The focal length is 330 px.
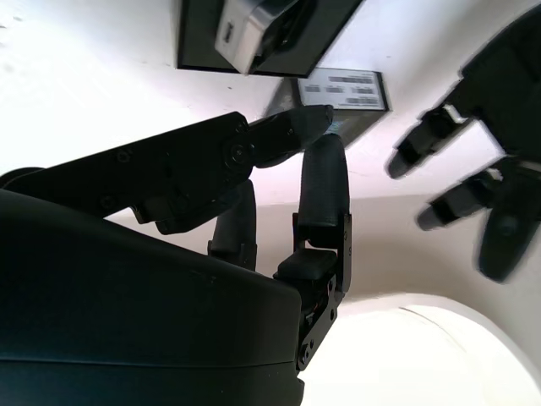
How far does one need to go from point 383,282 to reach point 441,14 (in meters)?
0.753

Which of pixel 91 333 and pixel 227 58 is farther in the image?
pixel 227 58

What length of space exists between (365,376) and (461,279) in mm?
409

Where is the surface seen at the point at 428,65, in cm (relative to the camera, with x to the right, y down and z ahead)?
(13.6, -12.4, 29.6)

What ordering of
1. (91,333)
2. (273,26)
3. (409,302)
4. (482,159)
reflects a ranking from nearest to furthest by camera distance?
(91,333)
(273,26)
(482,159)
(409,302)

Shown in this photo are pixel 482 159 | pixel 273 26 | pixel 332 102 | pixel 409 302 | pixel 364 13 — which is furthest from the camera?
pixel 409 302

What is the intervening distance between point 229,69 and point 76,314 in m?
0.179

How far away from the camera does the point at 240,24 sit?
0.157m

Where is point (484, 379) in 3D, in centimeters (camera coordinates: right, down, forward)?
(59.6, 50.5, 94.7)

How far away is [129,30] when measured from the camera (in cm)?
20.7

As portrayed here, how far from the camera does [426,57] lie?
0.935ft

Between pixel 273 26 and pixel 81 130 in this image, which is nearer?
pixel 273 26

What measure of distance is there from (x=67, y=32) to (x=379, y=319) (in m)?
0.883

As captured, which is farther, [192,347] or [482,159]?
[482,159]

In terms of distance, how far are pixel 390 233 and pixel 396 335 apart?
27.4 centimetres

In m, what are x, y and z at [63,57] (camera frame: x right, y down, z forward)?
(-0.143, -0.097, 0.220)

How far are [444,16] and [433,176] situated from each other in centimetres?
52.3

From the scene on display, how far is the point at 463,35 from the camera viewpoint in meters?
0.263

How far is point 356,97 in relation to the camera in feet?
0.922

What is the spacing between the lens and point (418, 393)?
874 mm

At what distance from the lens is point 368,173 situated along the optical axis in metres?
0.613

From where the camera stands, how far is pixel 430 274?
3.082 feet

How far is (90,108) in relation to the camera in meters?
0.280
